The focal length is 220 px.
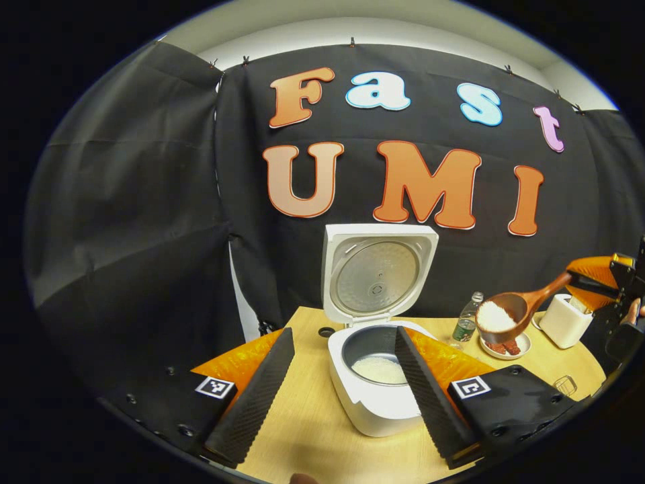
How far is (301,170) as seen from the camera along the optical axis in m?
0.729

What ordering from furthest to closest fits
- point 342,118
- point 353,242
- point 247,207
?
point 247,207, point 342,118, point 353,242

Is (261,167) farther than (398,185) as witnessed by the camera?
Yes

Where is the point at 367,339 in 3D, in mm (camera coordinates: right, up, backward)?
(92, -237, -409)

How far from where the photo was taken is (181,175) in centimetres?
63.4

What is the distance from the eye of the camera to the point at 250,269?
0.938 metres

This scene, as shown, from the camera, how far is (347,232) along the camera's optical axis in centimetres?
34.1

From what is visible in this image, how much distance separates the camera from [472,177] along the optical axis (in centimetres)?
54.4

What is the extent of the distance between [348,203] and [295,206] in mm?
201

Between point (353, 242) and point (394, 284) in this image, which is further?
point (394, 284)

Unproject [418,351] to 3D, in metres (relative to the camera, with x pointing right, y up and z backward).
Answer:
(0.054, -0.072, -0.100)

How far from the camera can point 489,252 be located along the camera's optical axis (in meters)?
0.585

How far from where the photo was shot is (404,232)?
1.169 ft

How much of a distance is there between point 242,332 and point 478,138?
4.727 ft

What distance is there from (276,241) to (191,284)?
401 millimetres

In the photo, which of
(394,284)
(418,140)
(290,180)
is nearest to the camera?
(394,284)

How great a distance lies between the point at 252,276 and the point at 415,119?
98.3 centimetres

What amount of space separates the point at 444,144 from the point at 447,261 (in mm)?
455

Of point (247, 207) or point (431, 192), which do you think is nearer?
point (431, 192)

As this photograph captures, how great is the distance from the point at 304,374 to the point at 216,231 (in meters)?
0.688

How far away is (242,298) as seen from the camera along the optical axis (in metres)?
0.972

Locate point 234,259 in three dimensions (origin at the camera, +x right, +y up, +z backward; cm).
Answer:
(-40.6, -8.7, -92.2)

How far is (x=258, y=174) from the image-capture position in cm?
81.4
